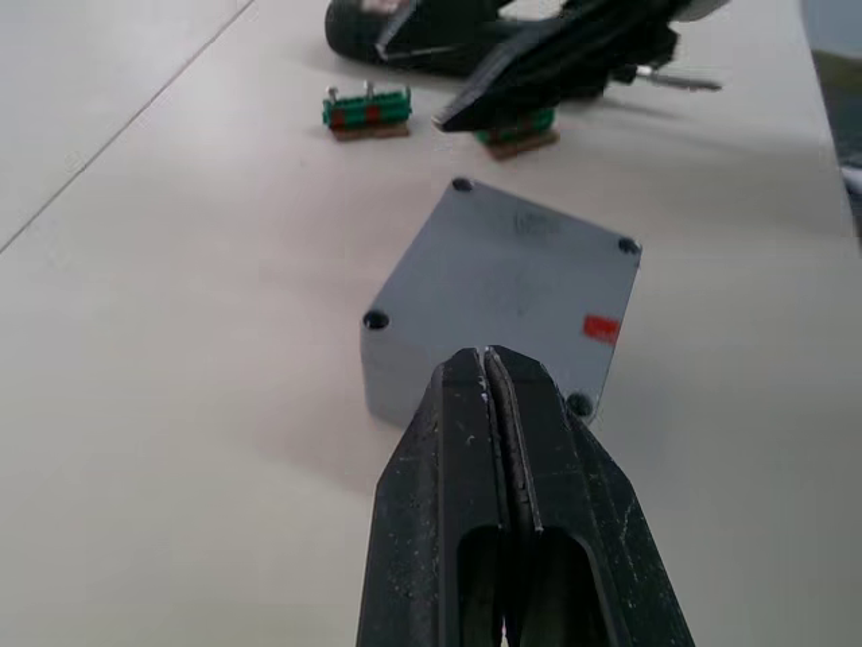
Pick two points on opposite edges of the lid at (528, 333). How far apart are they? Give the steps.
True size: about 6.6 cm
Edges: (383, 285), (611, 361)
Size in the image = sqrt((611 - 383)^2 + (361 - 285)^2) = 240 px
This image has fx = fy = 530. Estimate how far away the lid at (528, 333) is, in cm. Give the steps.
Distance from the camera = focal length * true size / size in the image = 530 * 6.6 / 240 = 14.6 cm
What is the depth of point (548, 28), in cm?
16.1
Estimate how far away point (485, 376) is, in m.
0.080
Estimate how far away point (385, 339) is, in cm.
14.2
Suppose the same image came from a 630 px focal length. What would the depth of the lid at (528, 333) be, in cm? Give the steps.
Distance from the camera = focal length * true size / size in the image = 630 * 6.6 / 240 = 17.3 cm
